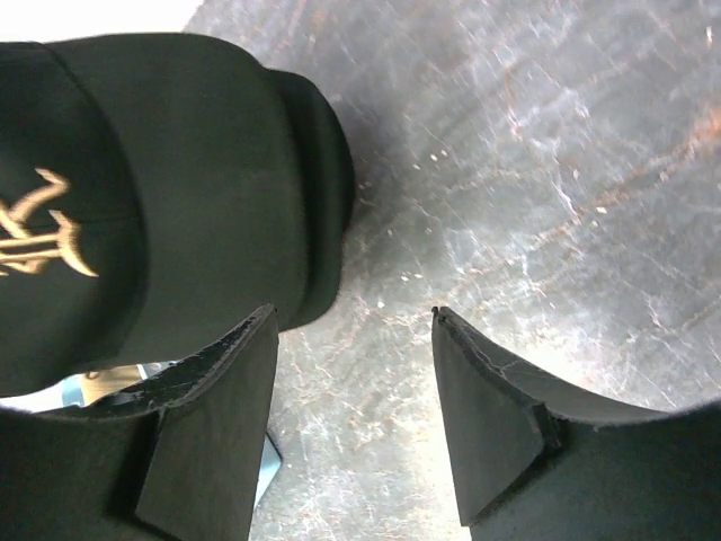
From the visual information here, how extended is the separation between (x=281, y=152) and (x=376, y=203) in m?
0.116

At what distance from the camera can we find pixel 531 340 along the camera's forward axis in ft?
0.744

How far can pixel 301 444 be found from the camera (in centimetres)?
34.9

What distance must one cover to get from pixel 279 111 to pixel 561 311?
0.165 m

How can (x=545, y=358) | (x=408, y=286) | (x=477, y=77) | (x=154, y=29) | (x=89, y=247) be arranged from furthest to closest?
1. (x=154, y=29)
2. (x=408, y=286)
3. (x=477, y=77)
4. (x=545, y=358)
5. (x=89, y=247)

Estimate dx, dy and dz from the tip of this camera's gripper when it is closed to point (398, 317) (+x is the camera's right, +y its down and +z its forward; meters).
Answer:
(0.026, 0.013, 0.136)

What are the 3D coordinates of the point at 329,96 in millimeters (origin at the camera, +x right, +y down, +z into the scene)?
(-24, -134, 336)

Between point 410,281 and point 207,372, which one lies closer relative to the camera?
point 207,372

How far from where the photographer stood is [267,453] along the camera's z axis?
0.361 meters

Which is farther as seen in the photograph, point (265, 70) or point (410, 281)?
point (410, 281)

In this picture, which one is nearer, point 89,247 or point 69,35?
point 89,247

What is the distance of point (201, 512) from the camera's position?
7.7 cm

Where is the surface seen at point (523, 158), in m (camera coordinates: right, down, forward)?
(0.086, -0.060, 0.232)

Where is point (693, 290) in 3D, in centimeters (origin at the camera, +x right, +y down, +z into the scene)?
(13.9, 0.8, 18.1)

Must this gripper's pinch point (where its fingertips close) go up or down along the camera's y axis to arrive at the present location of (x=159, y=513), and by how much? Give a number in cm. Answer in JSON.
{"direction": "down", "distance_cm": 1.9}

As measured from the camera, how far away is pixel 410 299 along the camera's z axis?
280 millimetres

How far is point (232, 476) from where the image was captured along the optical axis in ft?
0.308

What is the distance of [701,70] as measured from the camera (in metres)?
0.181

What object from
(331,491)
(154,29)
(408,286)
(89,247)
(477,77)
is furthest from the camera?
(154,29)

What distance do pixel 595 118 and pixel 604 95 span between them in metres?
0.011

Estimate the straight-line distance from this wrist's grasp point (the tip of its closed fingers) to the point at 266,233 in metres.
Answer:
0.075

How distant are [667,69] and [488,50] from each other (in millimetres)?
92

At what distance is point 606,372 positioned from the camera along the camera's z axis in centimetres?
20.2

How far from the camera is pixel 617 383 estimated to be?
0.199m

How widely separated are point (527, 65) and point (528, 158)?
5.0 centimetres

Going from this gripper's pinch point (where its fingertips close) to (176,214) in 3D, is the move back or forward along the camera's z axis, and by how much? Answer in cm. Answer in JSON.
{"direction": "forward", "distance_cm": 4.9}

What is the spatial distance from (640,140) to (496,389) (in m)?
0.171
